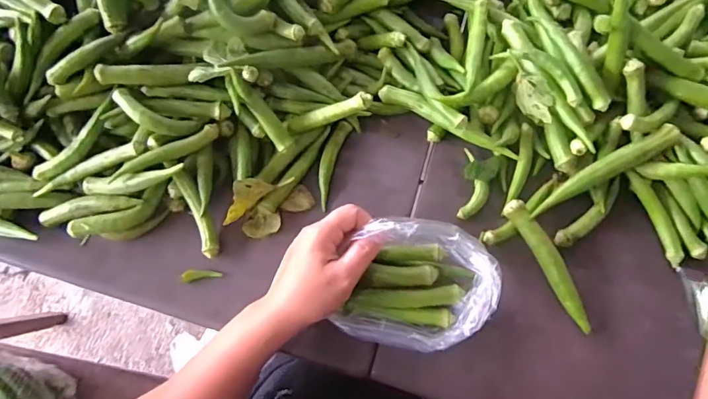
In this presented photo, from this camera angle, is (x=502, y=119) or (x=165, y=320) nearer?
(x=502, y=119)

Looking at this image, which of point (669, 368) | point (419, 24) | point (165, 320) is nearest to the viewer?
point (669, 368)

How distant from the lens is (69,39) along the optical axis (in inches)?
17.95

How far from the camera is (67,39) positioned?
1.494 feet

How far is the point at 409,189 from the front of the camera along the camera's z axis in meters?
0.512

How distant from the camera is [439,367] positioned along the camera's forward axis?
0.455 m

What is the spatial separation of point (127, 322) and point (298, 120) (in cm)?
91.4

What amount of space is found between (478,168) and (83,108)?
1.362 ft

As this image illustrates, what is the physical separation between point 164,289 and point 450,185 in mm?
318

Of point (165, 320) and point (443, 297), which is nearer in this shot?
point (443, 297)

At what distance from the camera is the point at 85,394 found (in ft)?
2.346

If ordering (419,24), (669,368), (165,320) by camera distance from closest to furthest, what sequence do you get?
(669,368) → (419,24) → (165,320)

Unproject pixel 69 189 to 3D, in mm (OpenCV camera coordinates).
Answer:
(-294, -11, 492)

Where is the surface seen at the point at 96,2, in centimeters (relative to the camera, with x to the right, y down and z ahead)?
(-24.9, -19.1, 46.1)

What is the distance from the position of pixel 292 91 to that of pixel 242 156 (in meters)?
0.091

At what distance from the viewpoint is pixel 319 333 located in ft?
1.493

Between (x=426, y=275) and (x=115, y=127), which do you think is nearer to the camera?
(x=426, y=275)

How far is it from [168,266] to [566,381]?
406mm

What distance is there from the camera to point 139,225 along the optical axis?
0.484 meters

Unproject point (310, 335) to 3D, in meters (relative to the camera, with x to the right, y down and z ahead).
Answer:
(-0.041, 0.130, 0.456)

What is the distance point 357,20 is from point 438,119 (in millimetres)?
152

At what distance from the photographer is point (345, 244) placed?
0.421 metres

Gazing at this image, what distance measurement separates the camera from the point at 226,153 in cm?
51.3
